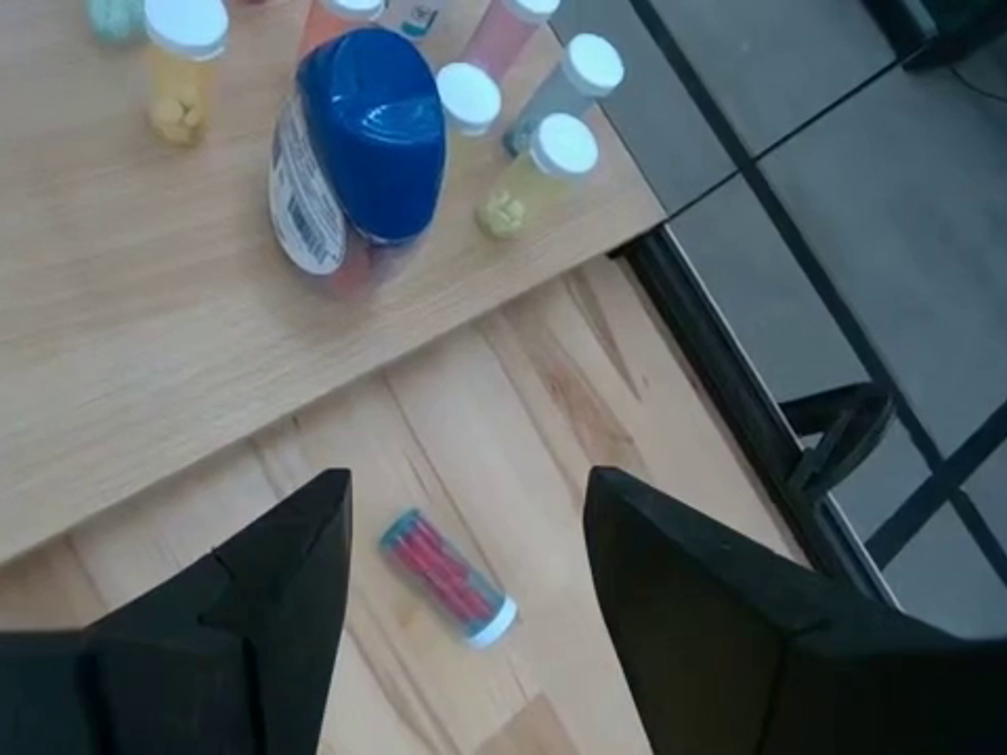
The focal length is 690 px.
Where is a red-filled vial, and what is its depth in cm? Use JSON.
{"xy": [479, 609], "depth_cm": 29.1}
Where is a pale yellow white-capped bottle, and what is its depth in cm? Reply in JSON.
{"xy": [191, 66], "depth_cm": 22.9}
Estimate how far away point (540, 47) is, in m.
0.361
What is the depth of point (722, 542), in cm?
7.7
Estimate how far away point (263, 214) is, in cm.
27.9
